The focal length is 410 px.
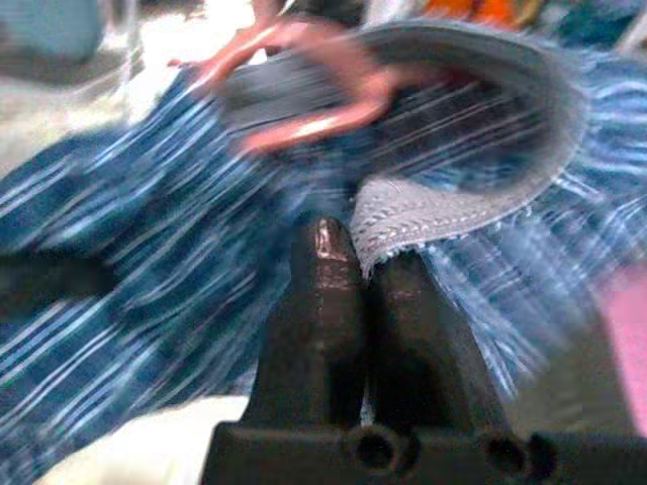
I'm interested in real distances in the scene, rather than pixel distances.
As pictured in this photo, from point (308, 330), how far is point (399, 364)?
0.57 inches

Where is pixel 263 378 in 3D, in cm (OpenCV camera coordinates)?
(-0.9, 2.2, 6.3)

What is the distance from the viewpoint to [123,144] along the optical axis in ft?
0.35

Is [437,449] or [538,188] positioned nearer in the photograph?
[437,449]

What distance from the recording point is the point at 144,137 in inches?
4.20

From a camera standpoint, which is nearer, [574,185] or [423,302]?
[423,302]

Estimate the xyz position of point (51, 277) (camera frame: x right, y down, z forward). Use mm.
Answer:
(-79, 12, 118)

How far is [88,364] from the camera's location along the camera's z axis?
0.12m

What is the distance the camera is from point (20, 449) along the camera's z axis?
0.12 m

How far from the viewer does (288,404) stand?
2.42 inches

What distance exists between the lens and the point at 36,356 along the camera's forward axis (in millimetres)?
116

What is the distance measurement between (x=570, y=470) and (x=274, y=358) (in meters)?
0.04

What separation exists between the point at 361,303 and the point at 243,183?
57mm

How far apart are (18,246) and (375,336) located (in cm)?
10.6

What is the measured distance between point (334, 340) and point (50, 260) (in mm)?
100

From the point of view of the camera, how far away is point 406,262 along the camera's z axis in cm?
6.7

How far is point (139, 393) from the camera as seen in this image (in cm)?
11.8

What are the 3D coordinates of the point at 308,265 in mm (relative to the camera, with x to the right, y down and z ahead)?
(-3, 5, 69)

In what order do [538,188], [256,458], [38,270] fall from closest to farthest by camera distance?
[256,458]
[538,188]
[38,270]

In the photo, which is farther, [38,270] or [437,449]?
[38,270]

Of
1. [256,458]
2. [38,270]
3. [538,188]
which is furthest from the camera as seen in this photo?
[38,270]

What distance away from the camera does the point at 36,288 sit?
11.7 centimetres
